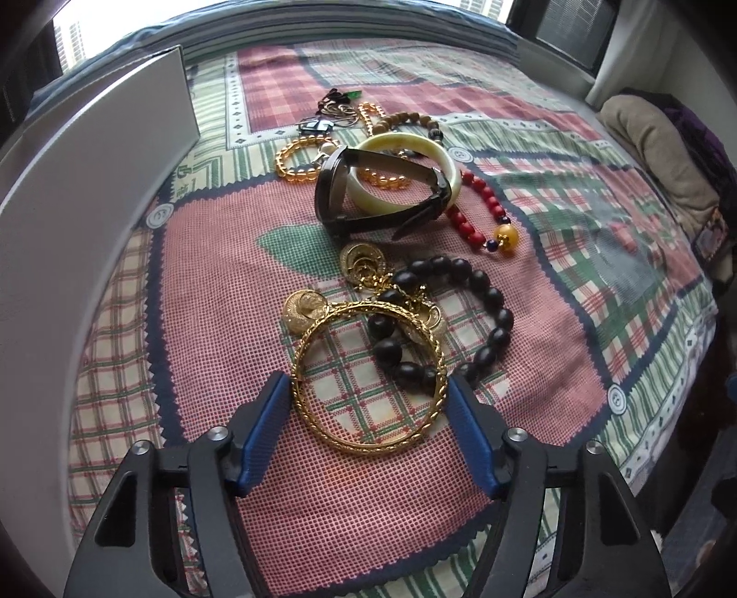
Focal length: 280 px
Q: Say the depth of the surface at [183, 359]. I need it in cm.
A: 11.9
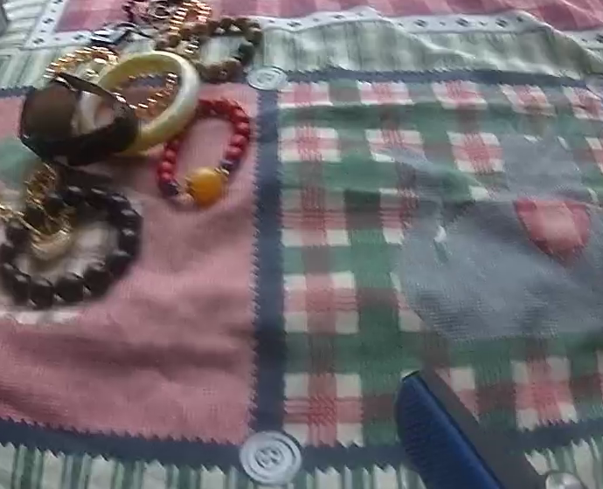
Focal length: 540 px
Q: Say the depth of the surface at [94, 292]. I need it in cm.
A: 23.7
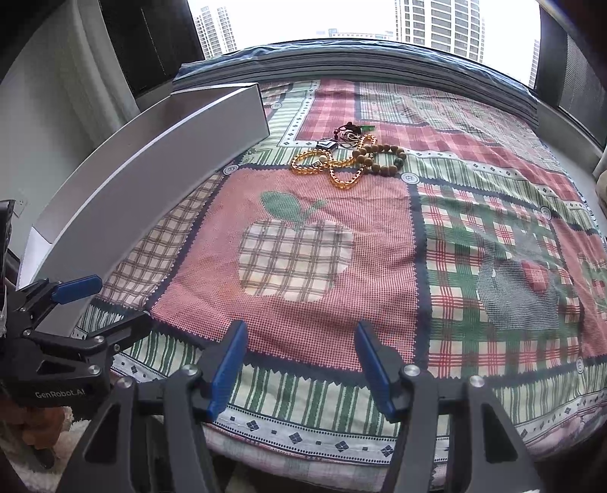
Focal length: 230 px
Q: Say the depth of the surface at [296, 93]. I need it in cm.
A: 44.8
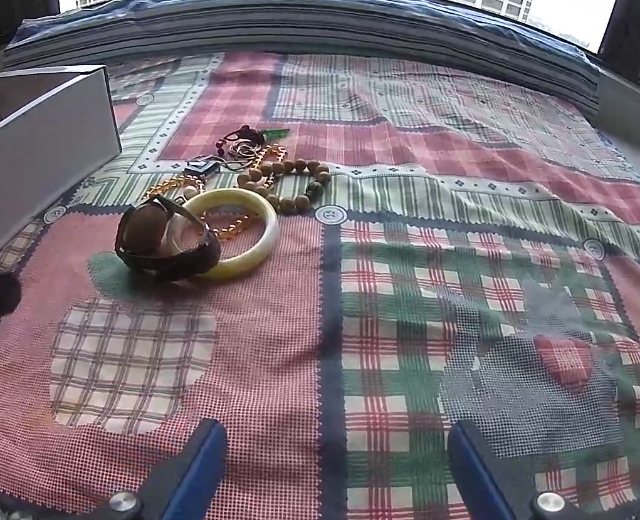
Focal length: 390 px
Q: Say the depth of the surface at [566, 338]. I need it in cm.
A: 22.0
